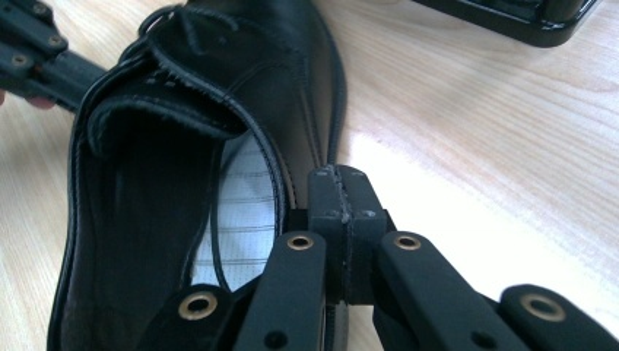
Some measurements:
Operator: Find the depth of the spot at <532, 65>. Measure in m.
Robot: Its depth is about 0.173m.
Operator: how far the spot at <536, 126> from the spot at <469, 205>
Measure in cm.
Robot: 5.5cm or so.
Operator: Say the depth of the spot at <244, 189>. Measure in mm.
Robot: The spot at <244, 189> sits about 198mm away.
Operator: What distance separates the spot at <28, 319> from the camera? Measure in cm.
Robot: Around 20.3cm.
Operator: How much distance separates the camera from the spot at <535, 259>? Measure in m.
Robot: 0.138m, roughly.
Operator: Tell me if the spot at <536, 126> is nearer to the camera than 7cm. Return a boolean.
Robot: false
